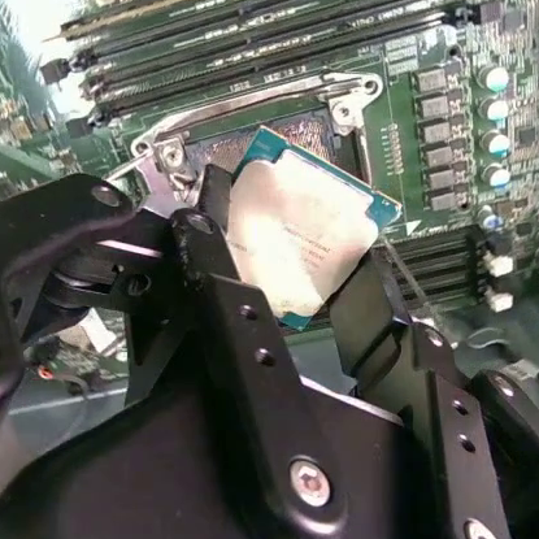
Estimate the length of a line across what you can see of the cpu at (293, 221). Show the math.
True size ≈ 4.3 cm
Opposite edges: (237, 173), (351, 271)
Size in pixels = √((351 - 237)² + (271 - 173)²) = 150 px
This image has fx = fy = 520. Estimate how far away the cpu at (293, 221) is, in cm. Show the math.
Depth = focal length × true size / size in pixels = 520 × 4.3 / 150 = 14.9 cm
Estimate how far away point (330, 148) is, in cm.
20.9
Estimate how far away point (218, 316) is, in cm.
8.2
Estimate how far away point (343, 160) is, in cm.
21.4
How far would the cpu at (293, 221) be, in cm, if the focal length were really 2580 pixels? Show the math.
Depth = focal length × true size / size in pixels = 2580 × 4.3 / 150 = 74.0 cm
